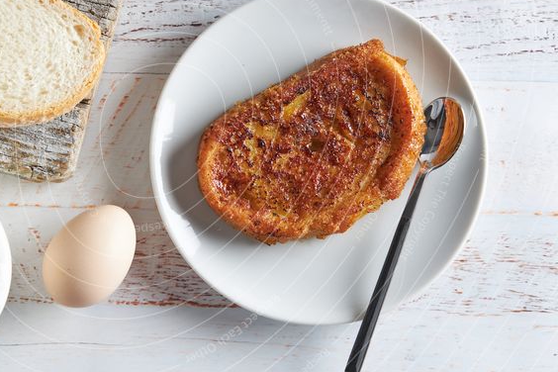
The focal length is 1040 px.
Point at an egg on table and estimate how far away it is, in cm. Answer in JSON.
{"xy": [89, 256], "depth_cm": 49.1}
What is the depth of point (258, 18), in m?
0.533
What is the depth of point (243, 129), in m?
0.521
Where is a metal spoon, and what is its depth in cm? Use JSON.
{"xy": [429, 160], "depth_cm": 52.6}
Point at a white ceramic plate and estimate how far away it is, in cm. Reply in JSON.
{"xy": [367, 242], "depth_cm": 53.2}
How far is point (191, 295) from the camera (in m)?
0.543
